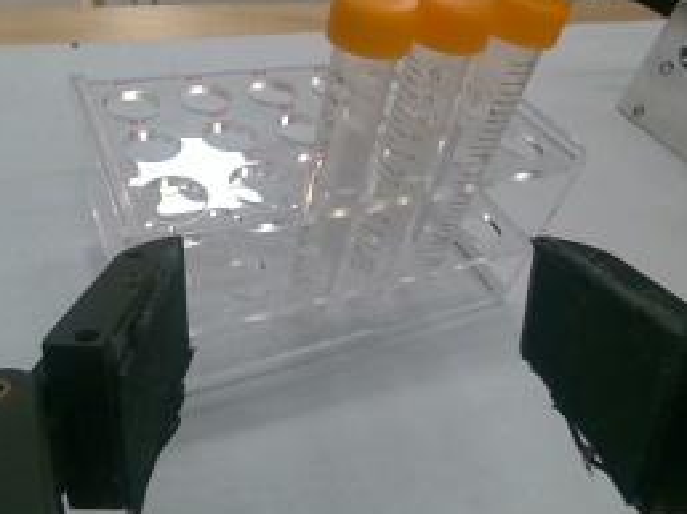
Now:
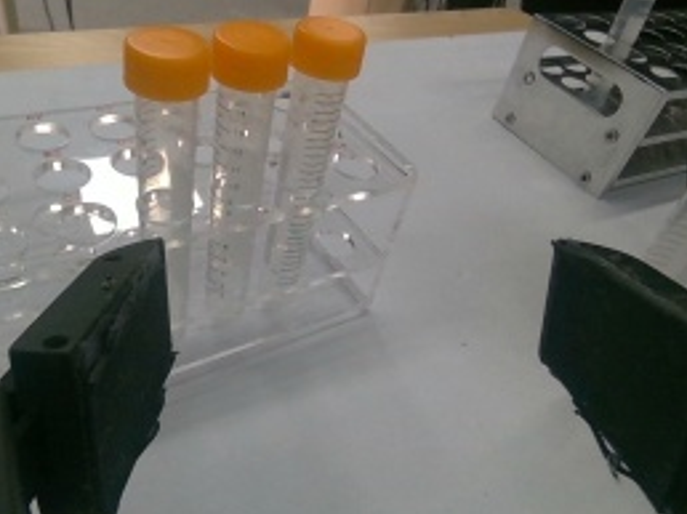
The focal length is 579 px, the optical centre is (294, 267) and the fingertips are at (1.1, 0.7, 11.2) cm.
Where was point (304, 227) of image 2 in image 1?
[463, 206]
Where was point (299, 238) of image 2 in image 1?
[456, 217]
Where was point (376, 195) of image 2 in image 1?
[540, 177]
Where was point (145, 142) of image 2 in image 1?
[335, 102]
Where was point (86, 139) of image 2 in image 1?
[246, 103]
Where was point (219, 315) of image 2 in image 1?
[360, 293]
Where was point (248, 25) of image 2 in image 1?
out of view
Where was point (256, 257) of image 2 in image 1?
[409, 234]
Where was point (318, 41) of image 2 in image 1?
[520, 3]
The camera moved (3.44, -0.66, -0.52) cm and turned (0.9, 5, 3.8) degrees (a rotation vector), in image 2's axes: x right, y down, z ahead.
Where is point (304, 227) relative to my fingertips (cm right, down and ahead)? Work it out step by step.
Same point in image 1: (463, 206)
Lens distortion: small
Corrected for the turn = (463, 206) rotated by (-0.9, -5, -3.8) degrees = (405, 207)
Disparity in x = 405 - 304 = 101 px
Pixels from centre = 405 - 294 = 111 px
Depth = (focal length × move right - pixels from centre × move ahead) / disparity = (579 × 3.44 - 111 × (-0.52)) / 101 = (1991.76 - (-57.72)) / 101 = 2049.48 / 101 = 20.3 cm
Right of the camera = (x - centre x) × depth / focal length = (304 - 294) × 20.3 / 579 = 0.4 cm
Down from the camera = (y - centre y) × depth / focal length = (227 - 267) × 20.3 / 579 = -1.4 cm
Offset = (right, down, depth) - fingertips = (0.4, -1.4, 20.3) - (1.1, 0.7, 11.2) = (-0.7, -2.1, 9.1) cm
Between the fingers? no
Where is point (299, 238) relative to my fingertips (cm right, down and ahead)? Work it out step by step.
Same point in image 1: (456, 217)
Lens distortion: small
Corrected for the turn = (456, 217) rotated by (-0.9, -5, -3.8) degrees = (399, 218)
Disparity in x = 399 - 299 = 100 px
Pixels from centre = 399 - 294 = 105 px
Depth = (focal length × move right - pixels from centre × move ahead) / disparity = (579 × 3.44 - 105 × (-0.52)) / 100 = (1991.76 - (-54.6)) / 100 = 2046.36 / 100 = 20.5 cm
Right of the camera = (x - centre x) × depth / focal length = (299 - 294) × 20.5 / 579 = 0.2 cm
Down from the camera = (y - centre y) × depth / focal length = (238 - 267) × 20.5 / 579 = -1.0 cm
Offset = (right, down, depth) - fingertips = (0.2, -1.0, 20.5) - (1.1, 0.7, 11.2) = (-0.9, -1.7, 9.3) cm
Between the fingers? no
